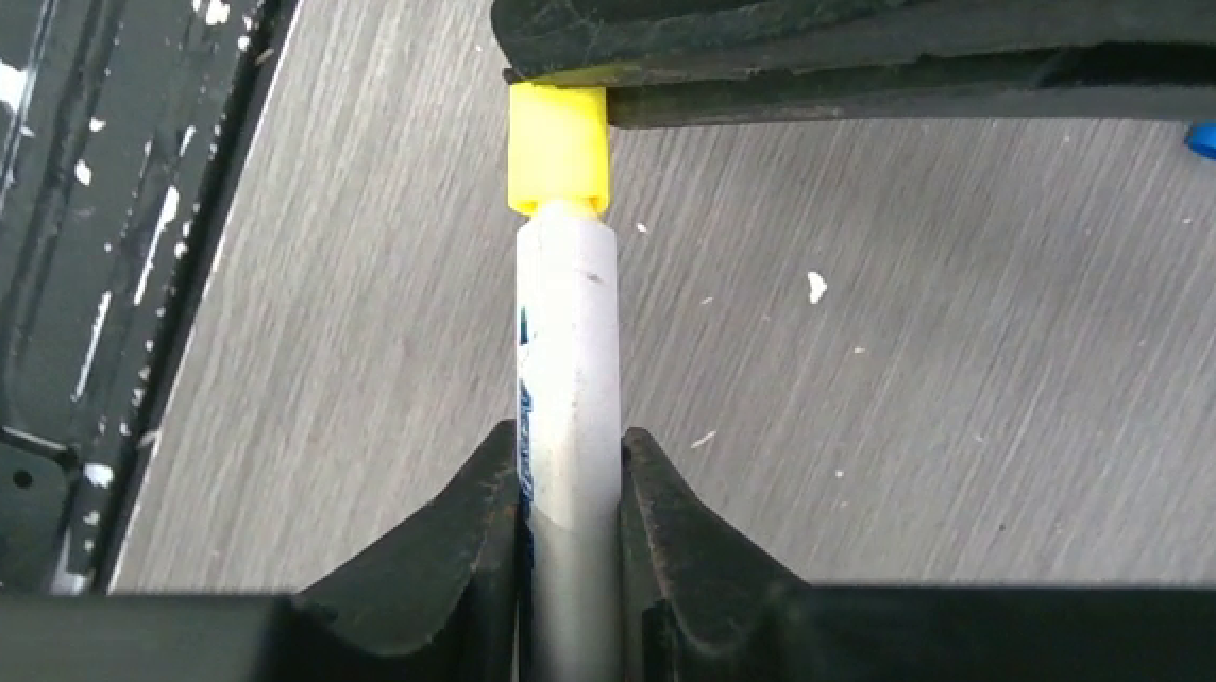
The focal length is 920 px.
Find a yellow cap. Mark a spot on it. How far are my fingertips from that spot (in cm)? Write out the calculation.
Where the fingertips would meet: pixel (567, 446), depth ≈ 14.9 cm
Yellow cap: pixel (555, 115), depth ≈ 11.4 cm
Forward = object depth - fingertip depth = 11.4 - 14.9 = -3.5 cm
Right of the fingertips ≈ -0.1 cm
Down from the fingertips ≈ -4.5 cm
Straight-line distance = √(forward² + right² + down²) = √((-3.5)² + (-0.1)² + (-4.5)²) = 5.7 cm
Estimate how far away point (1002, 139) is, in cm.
30.6
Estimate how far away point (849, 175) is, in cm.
30.7
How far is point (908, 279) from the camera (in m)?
0.31
